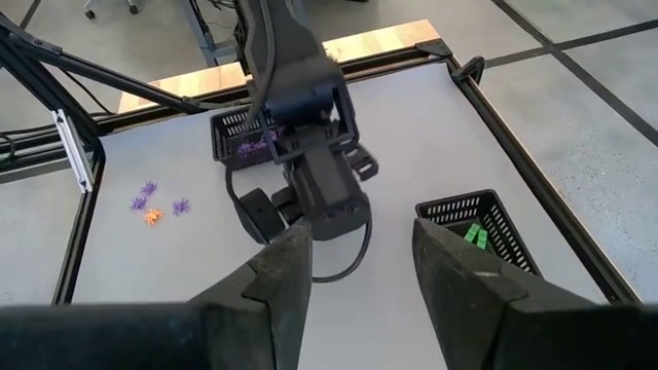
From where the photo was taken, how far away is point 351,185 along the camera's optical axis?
0.266m

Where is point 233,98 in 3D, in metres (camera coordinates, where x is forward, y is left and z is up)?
(0.688, 0.192, 0.178)

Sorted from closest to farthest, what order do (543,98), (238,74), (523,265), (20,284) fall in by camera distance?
1. (523,265)
2. (238,74)
3. (20,284)
4. (543,98)

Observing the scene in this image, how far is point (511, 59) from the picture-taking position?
202.5 cm

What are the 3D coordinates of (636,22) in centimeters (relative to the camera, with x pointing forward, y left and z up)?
(211.0, -196.2, 103.1)

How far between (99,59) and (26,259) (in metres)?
1.517

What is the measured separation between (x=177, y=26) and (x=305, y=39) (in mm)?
2686

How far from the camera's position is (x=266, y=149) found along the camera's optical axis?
57.4 centimetres

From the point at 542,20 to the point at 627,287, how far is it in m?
2.474

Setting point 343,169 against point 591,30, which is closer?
point 343,169

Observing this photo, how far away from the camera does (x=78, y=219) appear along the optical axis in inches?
21.96

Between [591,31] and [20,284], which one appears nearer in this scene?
[20,284]

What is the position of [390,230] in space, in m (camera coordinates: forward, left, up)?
(0.493, -0.092, -0.067)

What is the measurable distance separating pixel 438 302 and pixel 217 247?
0.462 m

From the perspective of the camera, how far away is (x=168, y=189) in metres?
0.579

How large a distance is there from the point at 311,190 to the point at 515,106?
1.890m

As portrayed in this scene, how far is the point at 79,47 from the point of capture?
8.023ft

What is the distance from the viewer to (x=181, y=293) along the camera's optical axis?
46.3 cm

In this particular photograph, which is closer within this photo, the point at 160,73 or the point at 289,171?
the point at 289,171

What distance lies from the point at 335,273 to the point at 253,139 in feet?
0.892

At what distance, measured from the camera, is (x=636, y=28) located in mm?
2070

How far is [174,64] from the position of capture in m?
2.169

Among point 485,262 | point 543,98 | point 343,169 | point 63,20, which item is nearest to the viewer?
point 485,262
